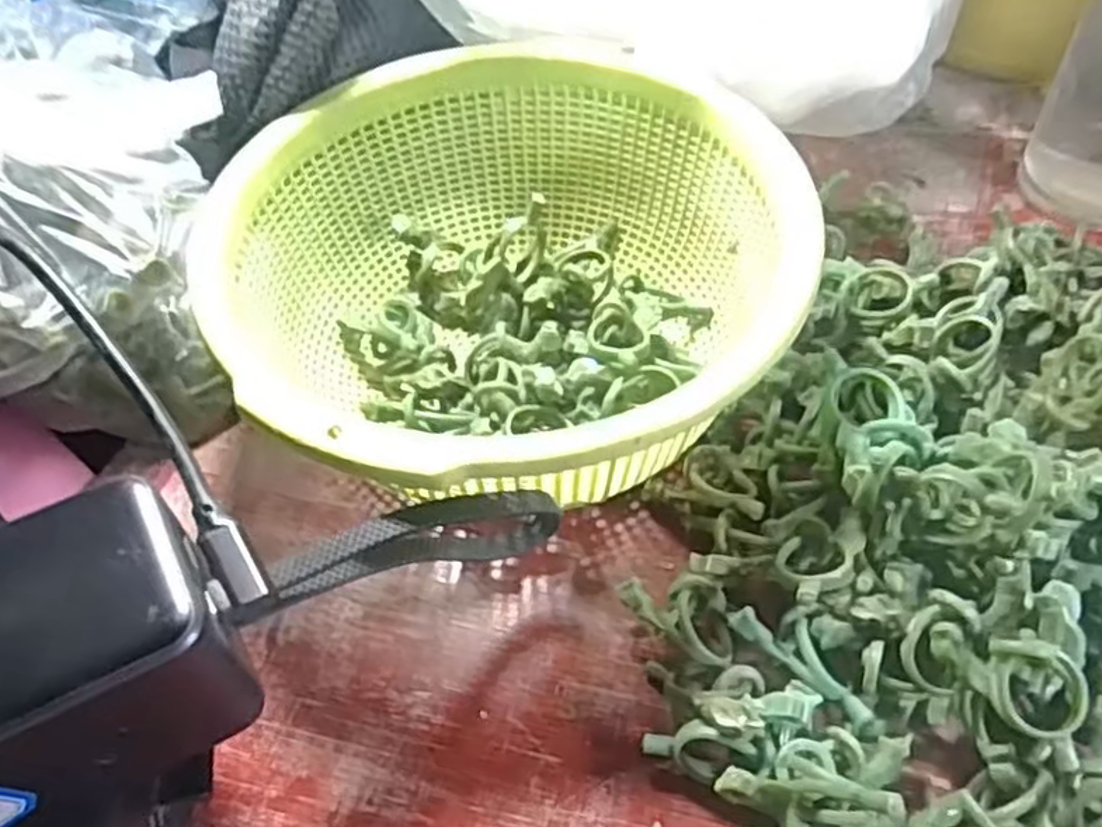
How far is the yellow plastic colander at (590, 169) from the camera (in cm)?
31.9
